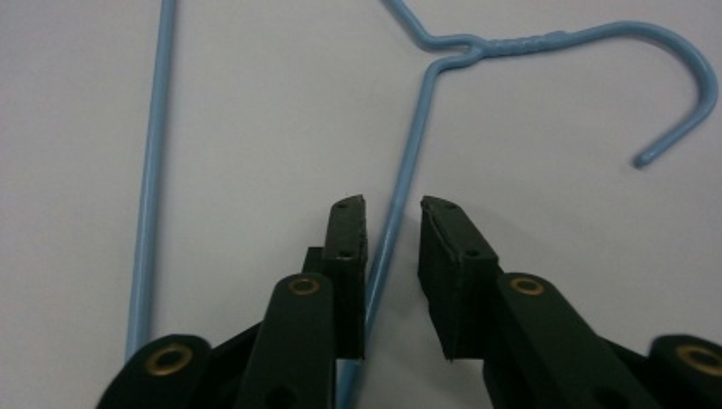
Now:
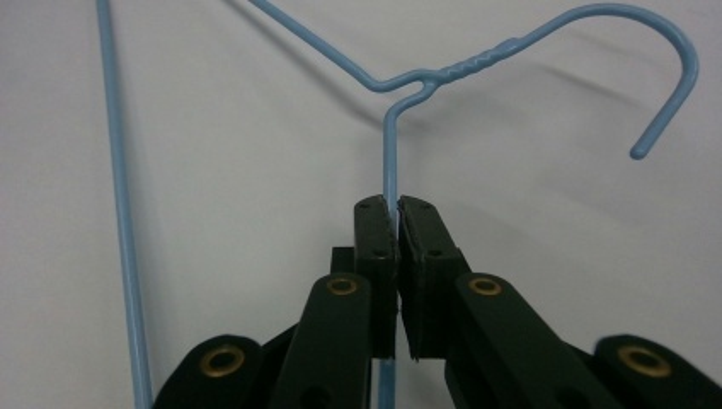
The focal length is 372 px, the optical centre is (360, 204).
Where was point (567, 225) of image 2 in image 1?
[588, 166]
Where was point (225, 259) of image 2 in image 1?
[230, 178]
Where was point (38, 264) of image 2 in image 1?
[39, 173]
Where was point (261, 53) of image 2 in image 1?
out of view
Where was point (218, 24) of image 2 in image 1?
out of view
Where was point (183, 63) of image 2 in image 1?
out of view
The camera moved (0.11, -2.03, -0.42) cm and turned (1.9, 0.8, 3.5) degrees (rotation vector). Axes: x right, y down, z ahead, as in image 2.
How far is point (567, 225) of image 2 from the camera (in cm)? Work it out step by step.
Match in image 1: (588, 166)
Lens distortion: small
Corrected for the turn = (588, 166) rotated by (-1.9, -0.8, -3.5) degrees = (578, 165)
Shift in y = 165 − 225 = -60 px
Pixels from centre = 165 − 204 = -39 px
Depth = (focal length × move down − pixels from centre × move ahead) / shift = (372 × (-2.03) − (-39) × (-0.42)) / (-60) = (-755.16 − 16.38) / (-60) = -771.54 / (-60) = 12.9 cm
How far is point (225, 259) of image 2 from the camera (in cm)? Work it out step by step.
Match in image 1: (230, 178)
Lens distortion: small
Corrected for the turn = (230, 178) rotated by (-1.9, -0.8, -3.5) degrees = (223, 198)
Shift in y = 198 − 259 = -61 px
Pixels from centre = 198 − 204 = -6 px
Depth = (focal length × move down − pixels from centre × move ahead) / shift = (372 × (-2.03) − (-6) × (-0.42)) / (-61) = (-755.16 − 2.52) / (-61) = -757.68 / (-61) = 12.4 cm
